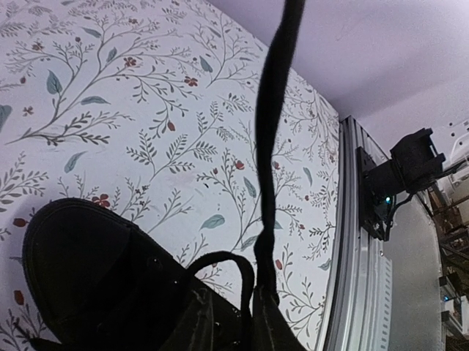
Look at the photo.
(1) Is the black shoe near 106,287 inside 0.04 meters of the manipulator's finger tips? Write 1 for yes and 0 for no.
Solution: 0
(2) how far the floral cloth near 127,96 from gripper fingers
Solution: roughly 20.2 centimeters
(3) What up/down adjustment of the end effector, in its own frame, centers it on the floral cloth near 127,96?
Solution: 5.8 centimeters up
